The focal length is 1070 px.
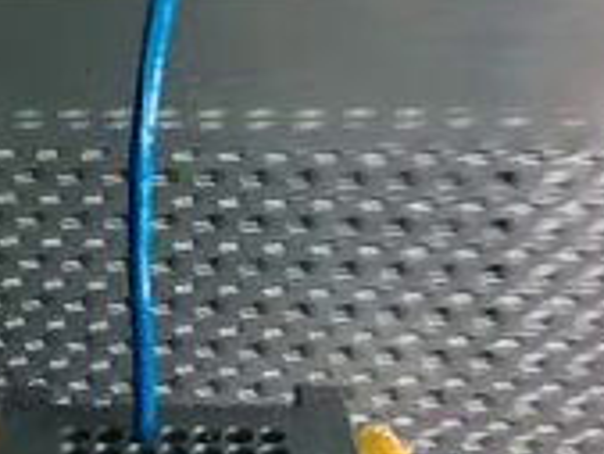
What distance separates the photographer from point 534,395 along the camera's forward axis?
1.577 ft

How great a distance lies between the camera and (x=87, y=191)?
18.20 inches

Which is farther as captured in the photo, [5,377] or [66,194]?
[5,377]

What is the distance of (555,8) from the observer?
0.431 m

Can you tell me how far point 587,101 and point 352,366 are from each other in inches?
5.74

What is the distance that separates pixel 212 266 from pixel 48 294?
0.077 meters

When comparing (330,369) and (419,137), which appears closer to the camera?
(419,137)

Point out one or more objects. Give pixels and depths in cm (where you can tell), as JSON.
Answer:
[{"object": "perforated worktop", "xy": [473, 284], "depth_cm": 46.6}, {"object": "blue cable", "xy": [144, 198]}]

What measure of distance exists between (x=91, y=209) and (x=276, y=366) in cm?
10.9

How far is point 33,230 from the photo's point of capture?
469mm

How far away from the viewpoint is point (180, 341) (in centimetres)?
48.2

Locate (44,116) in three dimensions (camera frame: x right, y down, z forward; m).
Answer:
(-0.109, -0.048, 0.453)

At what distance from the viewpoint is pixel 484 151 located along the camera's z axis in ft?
1.480

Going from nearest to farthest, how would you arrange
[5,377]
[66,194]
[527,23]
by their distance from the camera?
[527,23] → [66,194] → [5,377]

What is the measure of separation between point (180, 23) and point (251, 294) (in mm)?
120

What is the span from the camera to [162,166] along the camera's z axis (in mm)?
457

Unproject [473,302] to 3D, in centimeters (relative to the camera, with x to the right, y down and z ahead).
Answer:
(7.2, 3.2, 46.9)

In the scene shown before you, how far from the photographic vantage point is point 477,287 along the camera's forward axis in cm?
46.7
